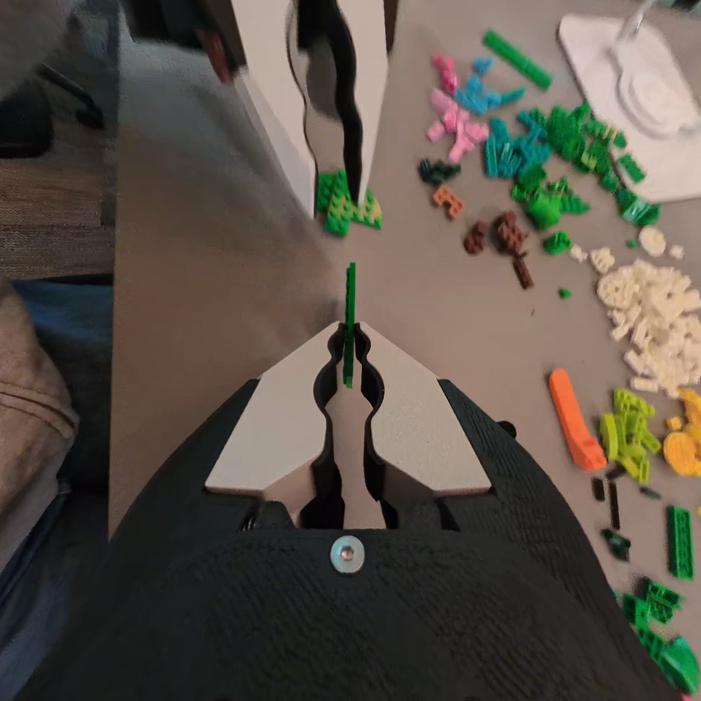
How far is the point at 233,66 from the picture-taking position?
0.115 meters

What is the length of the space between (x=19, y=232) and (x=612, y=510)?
1.293 metres

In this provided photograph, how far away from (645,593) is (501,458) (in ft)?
0.867

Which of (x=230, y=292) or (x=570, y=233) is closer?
(x=230, y=292)

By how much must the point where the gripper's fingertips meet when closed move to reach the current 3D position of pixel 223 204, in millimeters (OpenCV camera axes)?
(-83, -82, 39)

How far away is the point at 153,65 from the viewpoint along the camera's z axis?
0.200 meters

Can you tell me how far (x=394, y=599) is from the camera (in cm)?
4.5

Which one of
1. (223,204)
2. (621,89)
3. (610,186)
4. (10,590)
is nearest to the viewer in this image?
(223,204)

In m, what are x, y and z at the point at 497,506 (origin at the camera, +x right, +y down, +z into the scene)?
(0.030, 0.032, 0.061)

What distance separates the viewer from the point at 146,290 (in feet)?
0.563

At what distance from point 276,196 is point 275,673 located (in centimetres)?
22.5

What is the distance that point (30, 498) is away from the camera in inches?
8.08

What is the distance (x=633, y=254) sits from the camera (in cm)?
27.5

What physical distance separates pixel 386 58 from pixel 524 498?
7.36 inches

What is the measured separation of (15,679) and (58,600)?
1.72 inches

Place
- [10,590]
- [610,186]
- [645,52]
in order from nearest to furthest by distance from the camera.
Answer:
[10,590] → [610,186] → [645,52]

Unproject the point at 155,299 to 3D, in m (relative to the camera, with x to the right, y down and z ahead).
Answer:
(-0.114, -0.030, 0.172)

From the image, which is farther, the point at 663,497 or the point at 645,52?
the point at 645,52

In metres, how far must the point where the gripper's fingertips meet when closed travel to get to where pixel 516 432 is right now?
0.149

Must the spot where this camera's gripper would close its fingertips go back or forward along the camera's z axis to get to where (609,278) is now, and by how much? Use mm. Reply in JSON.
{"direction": "forward", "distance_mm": 99}

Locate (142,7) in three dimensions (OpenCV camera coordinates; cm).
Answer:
(-9.7, -16.0, 13.7)

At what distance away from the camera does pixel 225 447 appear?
73 millimetres

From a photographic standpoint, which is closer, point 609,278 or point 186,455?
point 186,455

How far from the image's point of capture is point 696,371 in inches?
10.00

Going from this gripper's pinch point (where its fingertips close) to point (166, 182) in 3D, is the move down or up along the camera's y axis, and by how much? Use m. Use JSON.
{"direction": "up", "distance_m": 0.093}

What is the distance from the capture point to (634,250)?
27.7 centimetres

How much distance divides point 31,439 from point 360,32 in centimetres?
30.7
